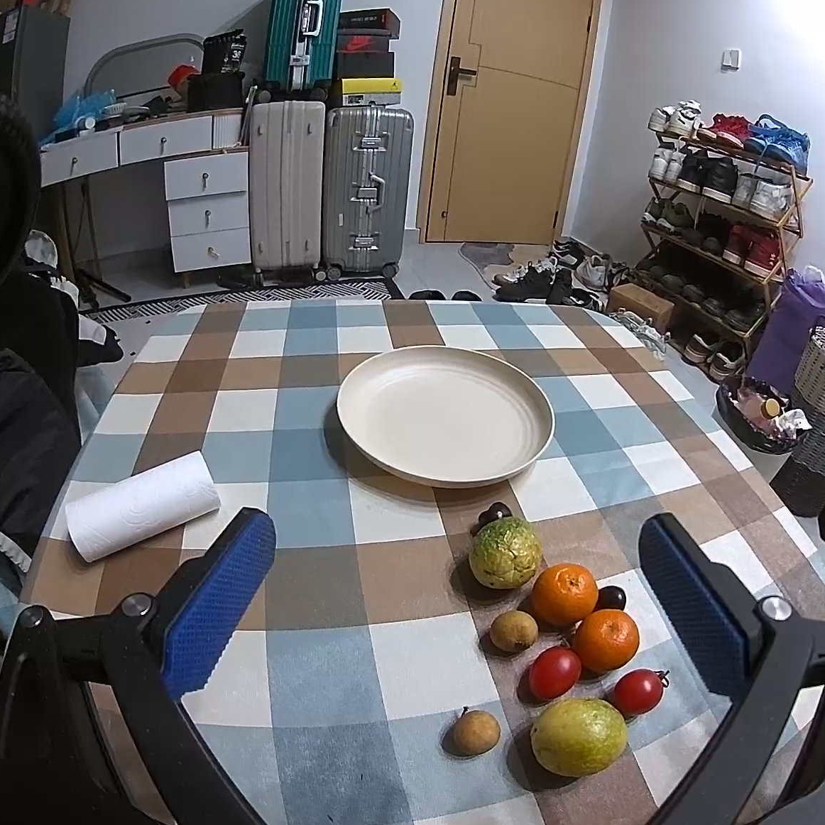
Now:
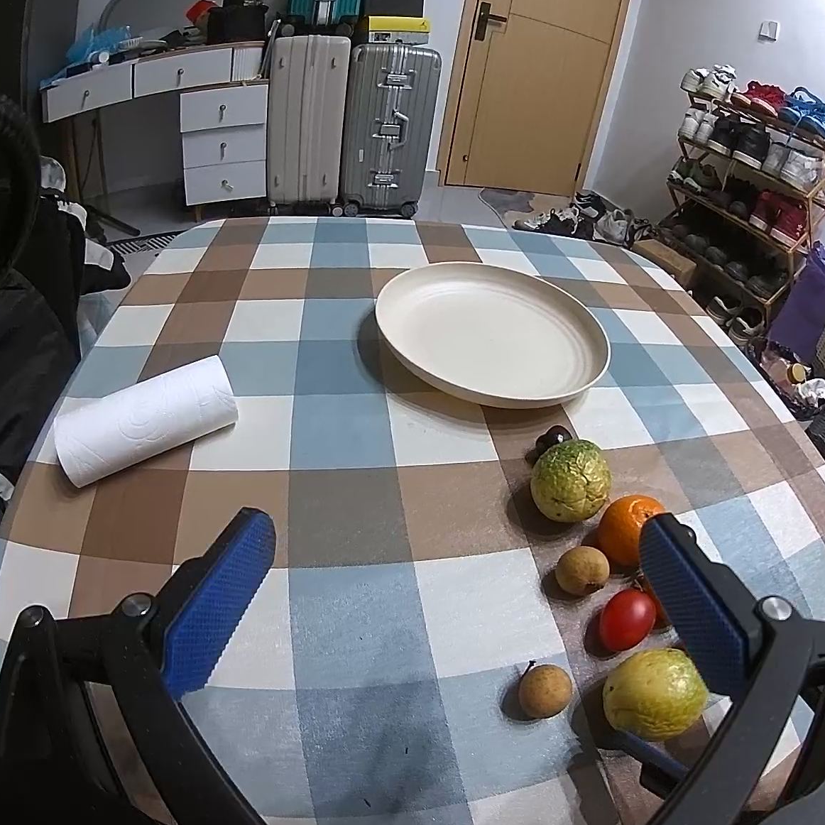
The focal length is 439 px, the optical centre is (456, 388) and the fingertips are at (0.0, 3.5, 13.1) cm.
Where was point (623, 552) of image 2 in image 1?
[552, 614]
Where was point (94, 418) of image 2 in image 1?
[99, 505]
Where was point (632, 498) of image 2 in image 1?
[560, 567]
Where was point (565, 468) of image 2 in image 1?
[494, 545]
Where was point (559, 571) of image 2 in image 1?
[492, 633]
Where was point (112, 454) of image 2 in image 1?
[116, 535]
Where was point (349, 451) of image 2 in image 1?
[316, 531]
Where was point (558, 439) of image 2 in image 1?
[497, 516]
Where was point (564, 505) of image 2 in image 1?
[495, 576]
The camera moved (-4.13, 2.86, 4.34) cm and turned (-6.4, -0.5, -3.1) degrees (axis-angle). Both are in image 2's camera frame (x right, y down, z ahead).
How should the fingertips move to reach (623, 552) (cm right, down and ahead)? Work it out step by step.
In image 1: (552, 614)
Lens distortion: too large to triangulate
Estimated depth ≈ 24.6 cm
Right of the camera ≈ 10.4 cm
Down from the camera ≈ 10.2 cm
From the fingertips = (right, down, depth) − fingertips = (10.4, 10.2, 24.6) − (0.0, 3.5, 13.1) = (10.4, 6.7, 11.5) cm
Between the fingers? no
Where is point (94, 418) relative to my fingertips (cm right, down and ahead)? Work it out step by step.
In image 1: (99, 505)
Lens distortion: too large to triangulate
Estimated depth ≈ 21.2 cm
Right of the camera ≈ -23.5 cm
Down from the camera ≈ 2.0 cm
From the fingertips = (right, down, depth) − fingertips = (-23.5, 2.0, 21.2) − (0.0, 3.5, 13.1) = (-23.5, -1.5, 8.1) cm
Between the fingers? no
